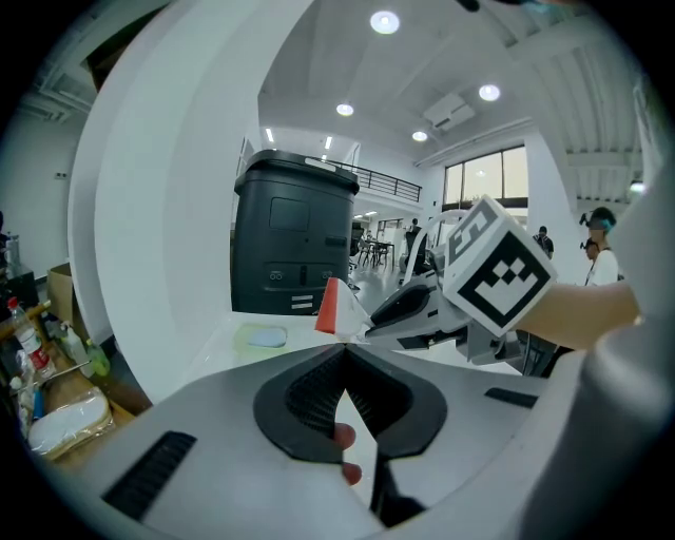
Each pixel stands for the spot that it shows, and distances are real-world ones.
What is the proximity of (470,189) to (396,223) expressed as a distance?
290.0cm

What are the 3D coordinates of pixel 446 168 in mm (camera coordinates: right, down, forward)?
(4079, -3830, 4840)

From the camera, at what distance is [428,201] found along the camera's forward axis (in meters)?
5.457

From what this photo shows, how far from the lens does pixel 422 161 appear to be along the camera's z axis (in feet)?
16.240

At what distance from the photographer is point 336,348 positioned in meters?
0.098

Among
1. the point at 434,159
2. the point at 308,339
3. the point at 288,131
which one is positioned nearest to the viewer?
the point at 308,339

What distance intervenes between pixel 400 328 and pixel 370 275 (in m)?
3.225

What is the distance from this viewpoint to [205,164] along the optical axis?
200mm

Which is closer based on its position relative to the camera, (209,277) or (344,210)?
(209,277)

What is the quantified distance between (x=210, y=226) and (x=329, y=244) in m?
0.490

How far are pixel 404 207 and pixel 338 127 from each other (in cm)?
374.0

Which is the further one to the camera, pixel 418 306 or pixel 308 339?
pixel 308 339

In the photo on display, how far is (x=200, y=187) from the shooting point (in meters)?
0.207

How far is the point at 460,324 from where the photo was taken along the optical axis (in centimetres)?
10.3

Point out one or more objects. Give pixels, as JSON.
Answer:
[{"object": "squeegee", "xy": [329, 307]}]

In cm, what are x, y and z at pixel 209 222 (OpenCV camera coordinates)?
(-26.0, -9.2, 25.9)

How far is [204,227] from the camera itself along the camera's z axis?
24.4 cm

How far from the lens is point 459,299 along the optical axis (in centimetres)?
8.9
